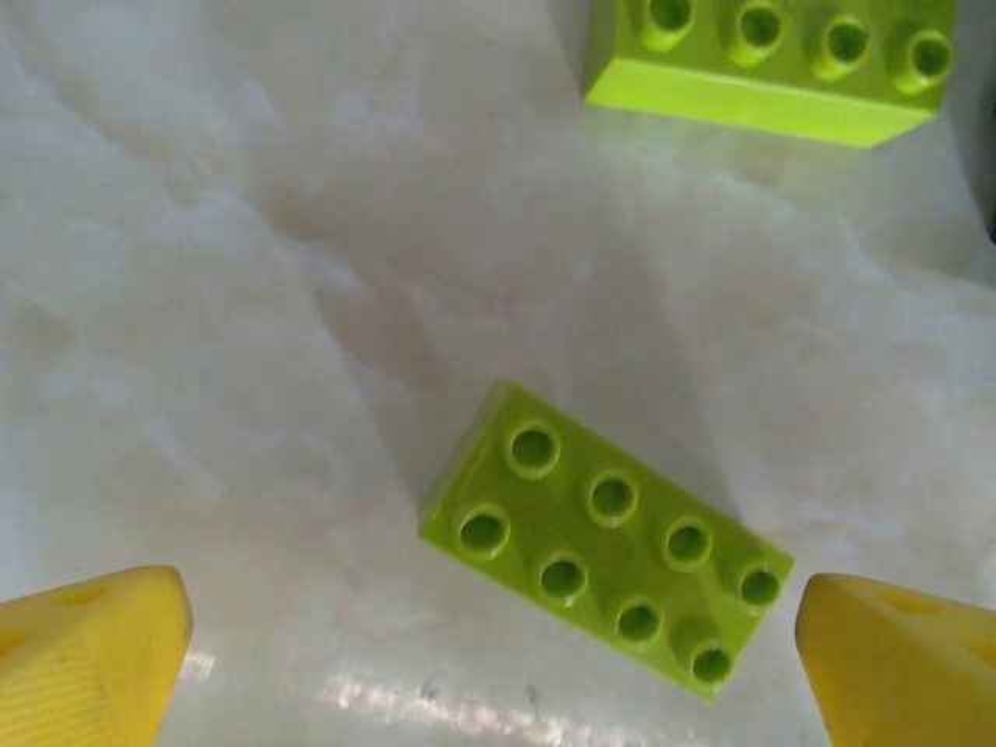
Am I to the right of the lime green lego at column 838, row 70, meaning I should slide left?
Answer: no
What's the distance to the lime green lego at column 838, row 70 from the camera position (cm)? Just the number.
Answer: 10.5
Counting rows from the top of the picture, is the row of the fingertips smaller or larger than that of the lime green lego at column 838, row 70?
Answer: larger
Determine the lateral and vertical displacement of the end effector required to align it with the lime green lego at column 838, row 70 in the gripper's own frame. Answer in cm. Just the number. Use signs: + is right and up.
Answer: [6.0, 7.4]
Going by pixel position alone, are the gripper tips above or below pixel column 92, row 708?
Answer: above
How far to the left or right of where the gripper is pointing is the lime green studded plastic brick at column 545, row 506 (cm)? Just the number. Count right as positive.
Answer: 0.9
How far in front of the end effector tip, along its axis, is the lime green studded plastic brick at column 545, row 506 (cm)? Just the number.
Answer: 1.6
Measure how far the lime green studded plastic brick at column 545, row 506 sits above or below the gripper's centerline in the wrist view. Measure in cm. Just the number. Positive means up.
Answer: 0.6
